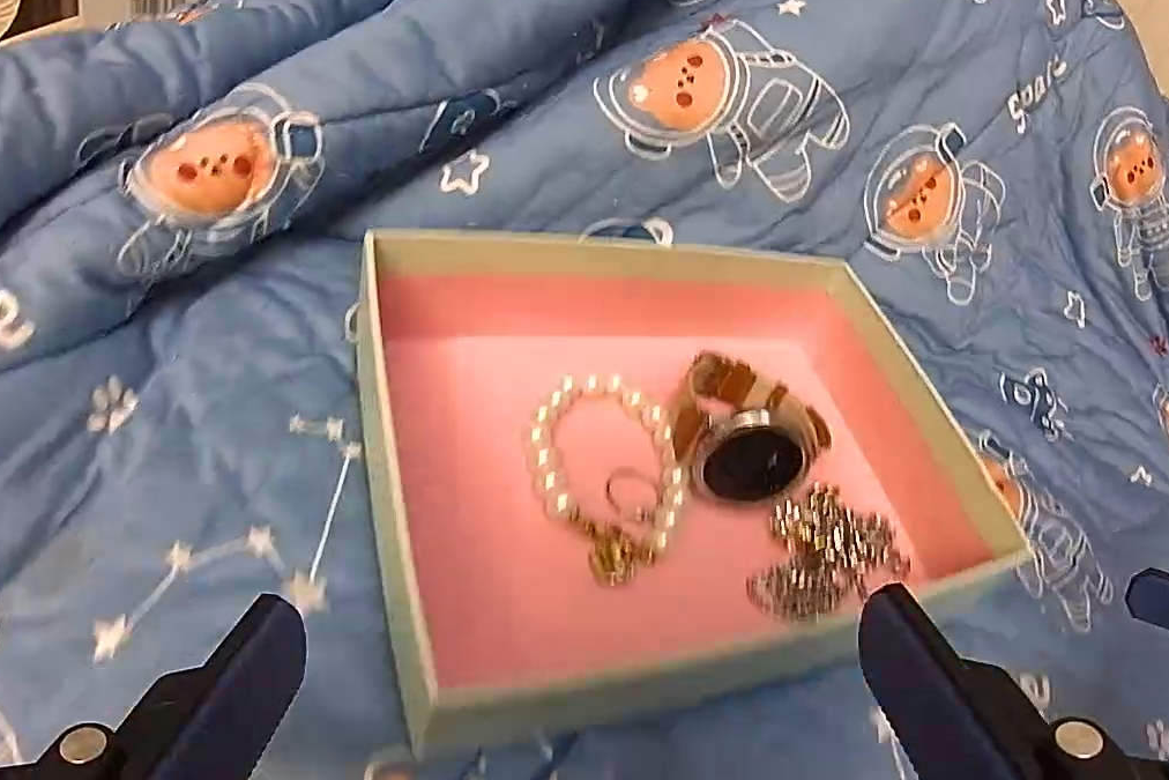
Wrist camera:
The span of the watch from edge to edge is 5.2 centimeters.
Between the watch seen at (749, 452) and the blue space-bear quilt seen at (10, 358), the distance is 24.0 centimeters.
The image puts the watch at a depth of 22.8 centimeters.
